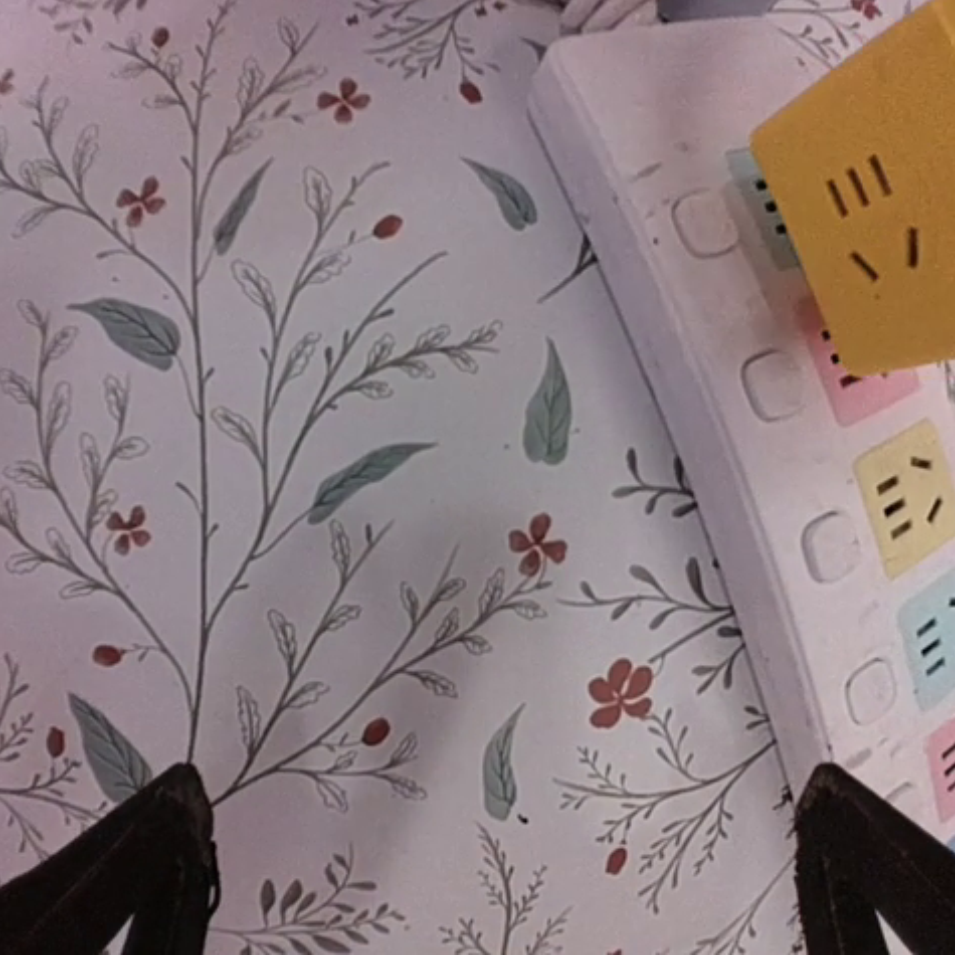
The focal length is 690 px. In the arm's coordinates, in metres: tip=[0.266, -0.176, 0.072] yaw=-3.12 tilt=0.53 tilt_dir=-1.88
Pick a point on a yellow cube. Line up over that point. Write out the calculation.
Yellow cube: at (953, 175)
Spot straight below the gripper: (451, 692)
Offset right in the picture ~ 0.067 m
Offset up in the picture ~ 0.098 m
Picture right, in the arm's axes = (cos(yaw), sin(yaw)) = (cos(-3.12), sin(-3.12)) = (-1.000, -0.022)
Picture up, in the arm's axes = (-sin(yaw), cos(yaw)) = (0.022, -1.000)
Move = offset right * picture right + offset up * picture up = 0.067 * (-1.000, -0.022) + 0.098 * (0.022, -1.000) = (-0.065, -0.099) m
New position = tip + move = (0.266, -0.176) + (-0.065, -0.099) = (0.201, -0.275) m
Length of the move = sqrt((-0.065)**2 + (-0.099)**2) = 0.118 m
Lined up before moving (within 0.02 m)? 0.118 >= 0.02, so no
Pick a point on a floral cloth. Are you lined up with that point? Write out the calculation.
Floral cloth: at (274, 477)
Spot straight below the gripper: (451, 692)
Offset right in the picture ~ -0.044 m
Offset up in the picture ~ 0.054 m
Picture right, in the arm's axes = (cos(yaw), sin(yaw)) = (cos(-3.12), sin(-3.12)) = (-1.000, -0.022)
Picture up, in the arm's axes = (-sin(yaw), cos(yaw)) = (0.022, -1.000)
Move = offset right * picture right + offset up * picture up = -0.044 * (-1.000, -0.022) + 0.054 * (0.022, -1.000) = (0.045, -0.053) m
New position = tip + move = (0.266, -0.176) + (0.045, -0.053) = (0.311, -0.229) m
Length of the move = sqrt(0.045**2 + (-0.053)**2) = 0.070 m
Lined up (within 0.02 m)? 0.070 >= 0.02, so no
